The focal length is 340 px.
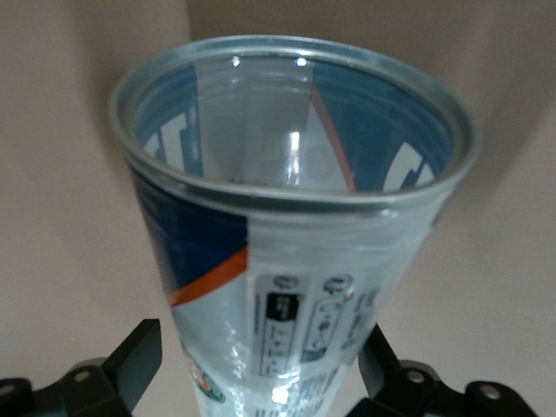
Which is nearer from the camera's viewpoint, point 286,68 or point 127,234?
point 286,68

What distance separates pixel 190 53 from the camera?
103 mm

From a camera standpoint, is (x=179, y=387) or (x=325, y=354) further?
(x=179, y=387)

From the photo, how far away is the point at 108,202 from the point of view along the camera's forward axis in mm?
152

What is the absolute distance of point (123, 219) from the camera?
15.9 centimetres

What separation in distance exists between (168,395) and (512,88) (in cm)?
35.3

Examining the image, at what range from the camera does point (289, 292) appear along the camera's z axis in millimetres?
80

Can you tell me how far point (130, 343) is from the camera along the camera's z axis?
4.92 inches

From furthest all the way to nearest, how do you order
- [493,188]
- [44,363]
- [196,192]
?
1. [44,363]
2. [493,188]
3. [196,192]

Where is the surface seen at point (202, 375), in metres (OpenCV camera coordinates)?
(-0.026, 0.054, 0.111)

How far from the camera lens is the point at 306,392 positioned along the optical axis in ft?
0.355

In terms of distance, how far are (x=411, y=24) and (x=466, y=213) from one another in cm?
8.1

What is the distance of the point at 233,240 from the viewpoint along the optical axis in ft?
0.240

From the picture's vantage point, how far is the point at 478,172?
12.5 cm

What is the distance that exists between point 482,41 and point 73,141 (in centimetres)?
14.5

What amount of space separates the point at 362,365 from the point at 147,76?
0.135 m

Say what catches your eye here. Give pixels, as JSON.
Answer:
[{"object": "clear plastic can", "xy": [292, 218]}]

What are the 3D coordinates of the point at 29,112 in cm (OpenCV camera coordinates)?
(-9.4, -3.7, 12.4)
